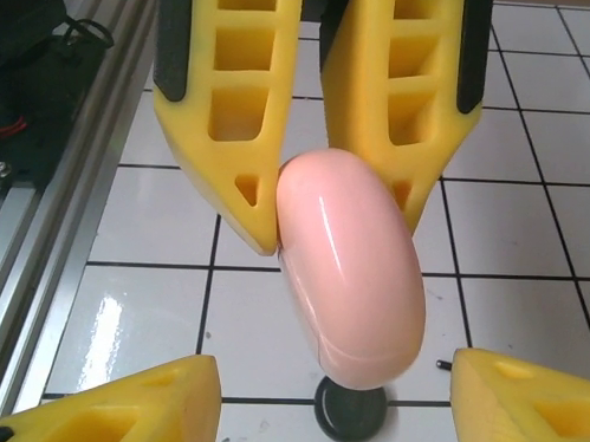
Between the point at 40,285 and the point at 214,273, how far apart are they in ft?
0.435

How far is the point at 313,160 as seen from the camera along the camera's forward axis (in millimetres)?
85

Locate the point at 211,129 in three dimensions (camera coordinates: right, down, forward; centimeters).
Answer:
(-1.6, -1.7, 8.9)

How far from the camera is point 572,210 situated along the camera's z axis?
0.413m

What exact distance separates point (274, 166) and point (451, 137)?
0.037 meters

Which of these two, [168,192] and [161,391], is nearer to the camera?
[161,391]

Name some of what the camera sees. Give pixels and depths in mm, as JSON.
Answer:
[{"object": "pink case", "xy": [351, 271], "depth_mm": 74}, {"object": "black disc", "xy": [351, 413], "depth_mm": 304}]

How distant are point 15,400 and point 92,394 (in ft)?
1.013

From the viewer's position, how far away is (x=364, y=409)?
1.005 ft

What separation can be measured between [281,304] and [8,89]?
30.2 cm

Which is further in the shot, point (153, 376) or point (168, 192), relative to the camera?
point (168, 192)

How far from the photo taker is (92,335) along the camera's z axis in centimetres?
34.8

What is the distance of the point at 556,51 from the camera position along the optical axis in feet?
1.771

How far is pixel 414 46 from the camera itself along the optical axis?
0.093m

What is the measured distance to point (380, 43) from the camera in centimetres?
9.0

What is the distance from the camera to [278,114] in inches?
3.50

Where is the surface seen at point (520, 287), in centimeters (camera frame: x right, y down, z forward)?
(18.4, 5.5, 37.1)

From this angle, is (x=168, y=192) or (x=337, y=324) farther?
(x=168, y=192)
